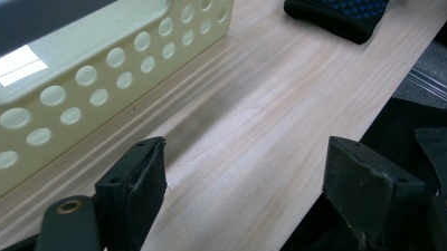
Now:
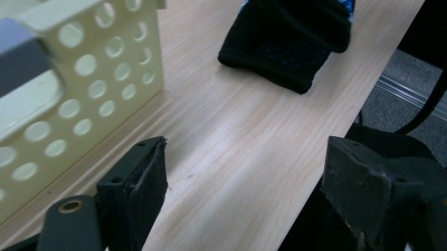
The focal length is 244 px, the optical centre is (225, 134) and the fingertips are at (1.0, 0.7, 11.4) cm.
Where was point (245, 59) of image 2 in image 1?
[311, 6]
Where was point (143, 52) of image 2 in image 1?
out of view
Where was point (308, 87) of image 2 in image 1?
[368, 38]
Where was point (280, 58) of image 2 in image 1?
[342, 8]
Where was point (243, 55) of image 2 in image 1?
[309, 2]
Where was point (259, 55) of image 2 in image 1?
[324, 4]
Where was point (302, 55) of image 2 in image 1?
[364, 5]
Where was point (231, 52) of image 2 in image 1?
[298, 1]
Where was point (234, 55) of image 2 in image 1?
[300, 2]
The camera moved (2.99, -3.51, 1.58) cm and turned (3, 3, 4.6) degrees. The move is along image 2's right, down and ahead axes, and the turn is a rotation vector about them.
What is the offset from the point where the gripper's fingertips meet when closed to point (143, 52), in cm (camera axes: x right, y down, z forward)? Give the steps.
In image 1: out of view, so can't triangulate
Depth by eye ≈ 12.5 cm
Right of the camera = (x − centre x) × depth / focal length = (143 − 225) × 12.5 / 244 = -4.2 cm
Down from the camera = (y − centre y) × depth / focal length = (52 − 134) × 12.5 / 244 = -4.2 cm
Offset = (right, down, depth) − fingertips = (-4.2, -4.2, 12.5) − (1.0, 0.7, 11.4) = (-5.2, -4.9, 1.1) cm
Between the fingers? no
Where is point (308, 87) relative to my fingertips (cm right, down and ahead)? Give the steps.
In image 1: (368, 38)
Lens distortion: small
Corrected for the turn = (368, 38) rotated by (-3, -3, -4.6) degrees = (342, 45)
Shift in y = 45 − 87 = -42 px
Pixels from centre = 45 − 134 = -89 px
Depth = (focal length × move down − pixels from centre × move ahead) / shift = (244 × (-3.51) − (-89) × 1.58) / (-42) = (-856.44 − (-140.62)) / (-42) = -715.82 / (-42) = 17.0 cm
Right of the camera = (x − centre x) × depth / focal length = (308 − 225) × 17.0 / 244 = 5.8 cm
Down from the camera = (y − centre y) × depth / focal length = (87 − 134) × 17.0 / 244 = -3.3 cm
Offset = (right, down, depth) − fingertips = (5.8, -3.3, 17.0) − (1.0, 0.7, 11.4) = (4.8, -4.0, 5.6) cm
Between the fingers? no
